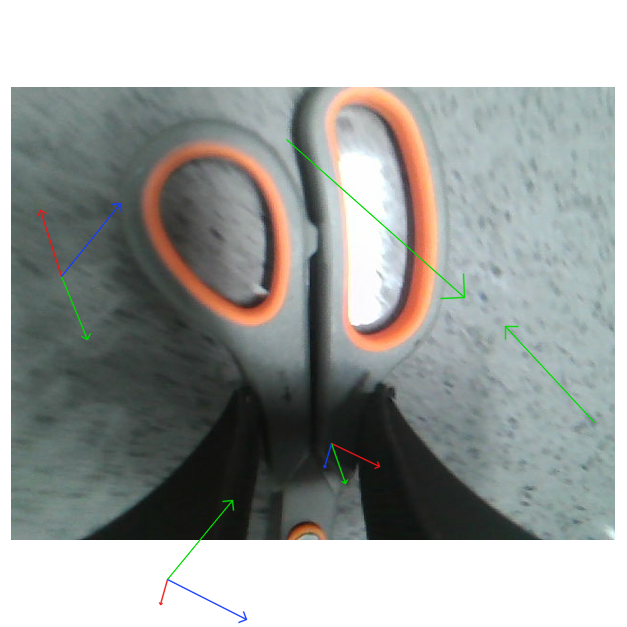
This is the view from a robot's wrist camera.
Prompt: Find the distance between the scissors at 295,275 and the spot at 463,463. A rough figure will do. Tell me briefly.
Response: About 79 millimeters apart.

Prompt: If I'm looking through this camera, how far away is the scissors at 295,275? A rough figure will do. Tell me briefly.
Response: That's 117 millimeters.

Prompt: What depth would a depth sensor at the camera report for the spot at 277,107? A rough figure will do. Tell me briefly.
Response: It's roughly 120 millimeters from the lens.

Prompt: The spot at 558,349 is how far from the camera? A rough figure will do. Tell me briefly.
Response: 139 millimeters or so.

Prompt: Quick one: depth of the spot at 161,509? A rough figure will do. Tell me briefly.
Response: The depth is 67 millimeters.

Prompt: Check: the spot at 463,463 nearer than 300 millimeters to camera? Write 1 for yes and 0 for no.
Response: 1

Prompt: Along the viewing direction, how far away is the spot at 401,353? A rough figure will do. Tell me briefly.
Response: 125 millimeters.

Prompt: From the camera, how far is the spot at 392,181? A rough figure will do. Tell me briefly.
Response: Roughly 126 millimeters.

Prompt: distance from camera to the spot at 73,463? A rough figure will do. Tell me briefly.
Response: Depth: 129 millimeters.

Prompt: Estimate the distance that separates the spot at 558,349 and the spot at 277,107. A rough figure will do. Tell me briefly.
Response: Looks like 106 millimeters.

